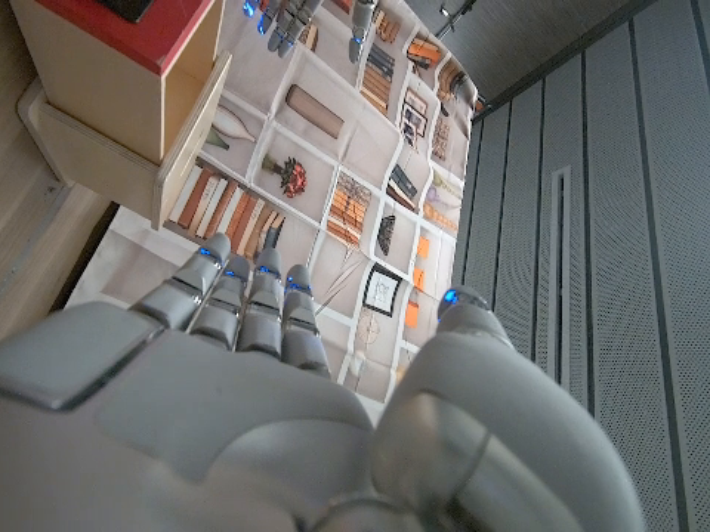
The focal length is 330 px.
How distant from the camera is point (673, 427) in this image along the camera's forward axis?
3.563 ft

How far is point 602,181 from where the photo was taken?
5.296ft

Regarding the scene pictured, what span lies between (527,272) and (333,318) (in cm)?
125.5

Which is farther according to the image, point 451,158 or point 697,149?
point 697,149

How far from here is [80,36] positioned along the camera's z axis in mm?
173

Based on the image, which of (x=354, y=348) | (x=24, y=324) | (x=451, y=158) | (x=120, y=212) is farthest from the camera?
(x=451, y=158)

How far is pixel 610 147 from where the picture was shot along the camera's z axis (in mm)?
1666

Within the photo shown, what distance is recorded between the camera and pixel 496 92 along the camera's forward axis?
246.0cm

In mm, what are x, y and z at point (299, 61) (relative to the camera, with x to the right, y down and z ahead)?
(-147, -482, 835)

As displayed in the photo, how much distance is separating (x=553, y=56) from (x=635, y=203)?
1186mm

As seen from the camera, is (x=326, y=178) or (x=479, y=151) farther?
(x=479, y=151)

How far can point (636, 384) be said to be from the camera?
3.922ft

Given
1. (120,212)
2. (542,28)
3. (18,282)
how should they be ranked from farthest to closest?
(542,28)
(120,212)
(18,282)

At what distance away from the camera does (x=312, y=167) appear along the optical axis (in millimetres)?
809

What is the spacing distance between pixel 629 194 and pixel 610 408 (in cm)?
80.1

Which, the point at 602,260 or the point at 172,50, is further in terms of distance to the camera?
the point at 602,260

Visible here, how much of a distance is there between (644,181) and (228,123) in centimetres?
160.7

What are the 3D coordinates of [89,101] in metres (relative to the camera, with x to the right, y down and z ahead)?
(-0.193, -0.111, 0.216)

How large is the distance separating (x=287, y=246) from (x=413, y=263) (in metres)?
0.383

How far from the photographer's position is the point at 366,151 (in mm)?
928

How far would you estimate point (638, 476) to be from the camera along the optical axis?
3.582 feet

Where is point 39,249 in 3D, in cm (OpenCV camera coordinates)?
(-37.6, -1.9, 34.2)

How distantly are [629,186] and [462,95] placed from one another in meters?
0.812
